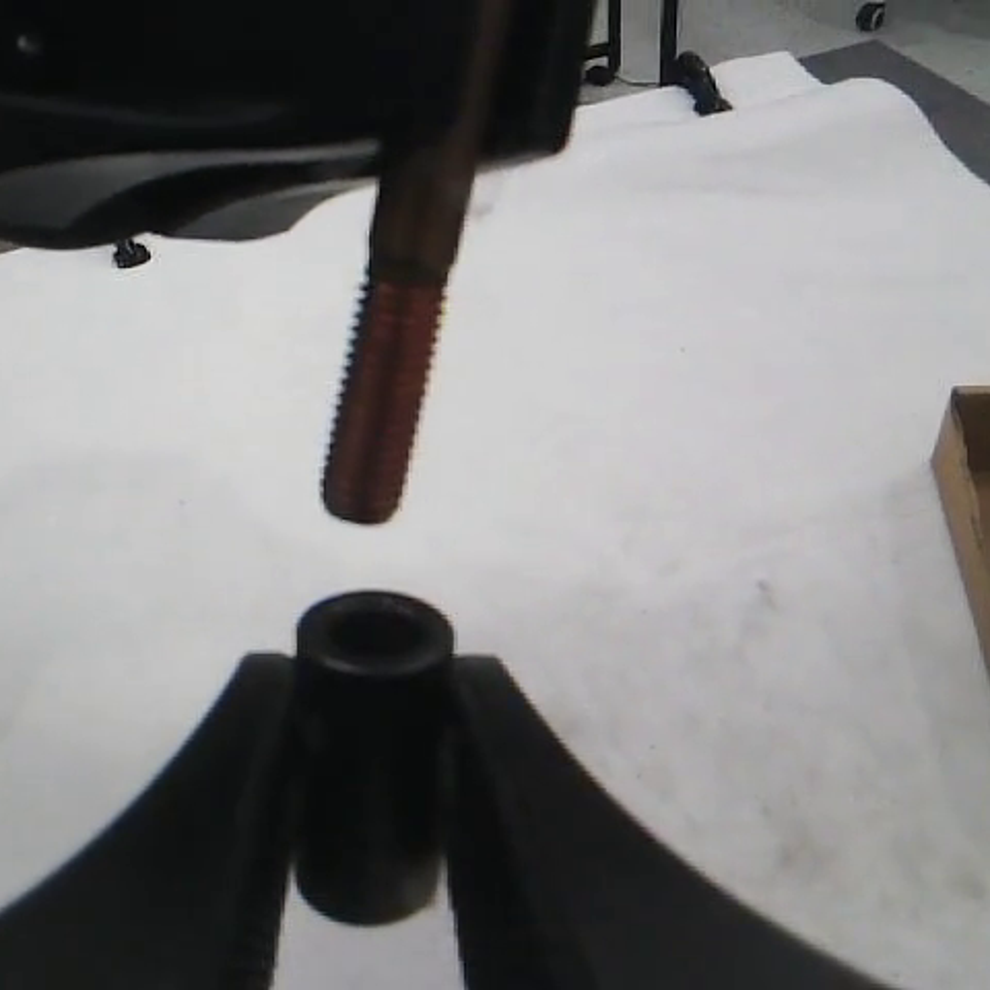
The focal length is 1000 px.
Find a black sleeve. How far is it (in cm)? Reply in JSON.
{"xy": [374, 764], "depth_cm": 10.6}
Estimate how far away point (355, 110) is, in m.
0.095
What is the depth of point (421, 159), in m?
0.094
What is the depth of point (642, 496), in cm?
44.4
